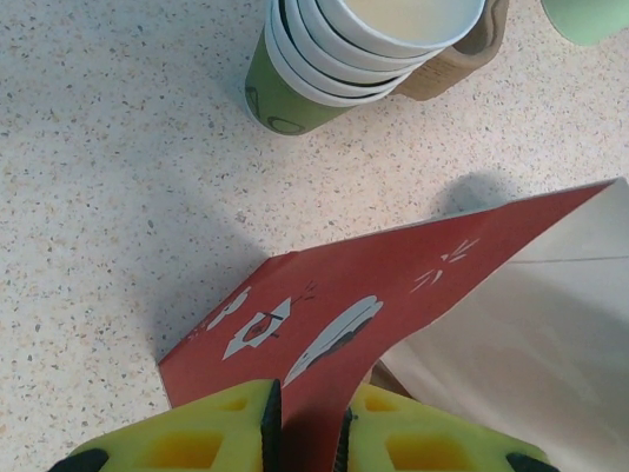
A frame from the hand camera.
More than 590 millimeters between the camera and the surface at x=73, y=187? No.
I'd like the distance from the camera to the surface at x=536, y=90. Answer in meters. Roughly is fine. It's about 0.47 meters away.
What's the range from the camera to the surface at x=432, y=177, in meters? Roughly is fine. It's roughly 0.41 meters from the lens.
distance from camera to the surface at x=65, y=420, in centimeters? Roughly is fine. Approximately 28 centimeters.
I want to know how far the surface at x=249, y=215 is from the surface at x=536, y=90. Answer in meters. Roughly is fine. Best guess: 0.33 meters.
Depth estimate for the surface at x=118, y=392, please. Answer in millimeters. Roughly 294 millimeters from the viewpoint.
